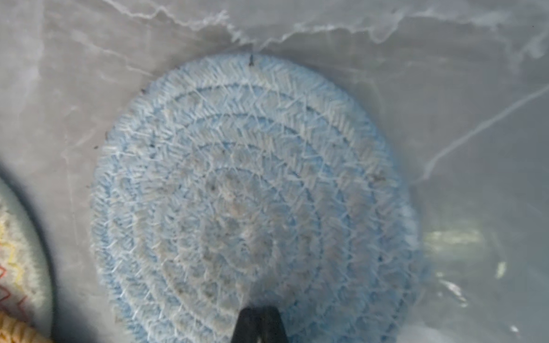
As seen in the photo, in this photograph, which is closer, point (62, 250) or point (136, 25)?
point (136, 25)

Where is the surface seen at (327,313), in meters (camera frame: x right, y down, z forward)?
(0.015, 0.039, 0.098)

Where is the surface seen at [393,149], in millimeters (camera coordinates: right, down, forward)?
(33, -6, 89)

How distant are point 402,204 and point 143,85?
0.087m

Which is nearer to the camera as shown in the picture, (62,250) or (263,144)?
(263,144)

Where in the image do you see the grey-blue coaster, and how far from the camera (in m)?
[244,185], 0.095 m

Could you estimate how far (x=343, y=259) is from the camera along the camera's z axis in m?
0.094

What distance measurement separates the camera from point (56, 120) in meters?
0.108

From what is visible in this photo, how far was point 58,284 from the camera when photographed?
4.75 inches

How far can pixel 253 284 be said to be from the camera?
0.329 feet

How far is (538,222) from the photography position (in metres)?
0.084

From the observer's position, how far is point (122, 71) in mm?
100

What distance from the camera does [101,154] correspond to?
10.5 centimetres

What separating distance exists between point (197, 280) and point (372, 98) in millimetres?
76

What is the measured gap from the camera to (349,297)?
0.313ft

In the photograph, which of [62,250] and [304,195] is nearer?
[304,195]

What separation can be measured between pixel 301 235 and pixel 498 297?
0.178 ft

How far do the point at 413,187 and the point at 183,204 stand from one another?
6.9 centimetres
